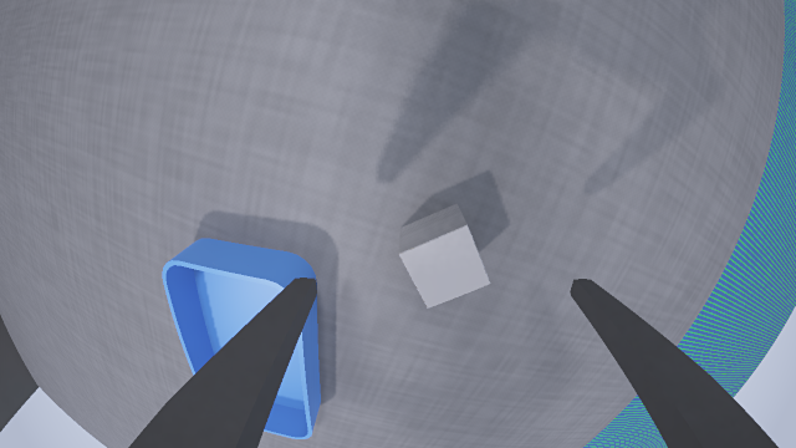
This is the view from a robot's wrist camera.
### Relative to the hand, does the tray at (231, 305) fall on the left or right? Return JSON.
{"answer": "left"}

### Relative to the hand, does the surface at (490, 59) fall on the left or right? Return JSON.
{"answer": "right"}

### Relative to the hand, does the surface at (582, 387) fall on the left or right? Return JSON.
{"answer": "right"}

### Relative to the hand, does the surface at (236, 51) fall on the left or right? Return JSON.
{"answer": "left"}

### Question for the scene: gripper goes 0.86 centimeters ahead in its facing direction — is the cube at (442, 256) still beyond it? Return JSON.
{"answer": true}

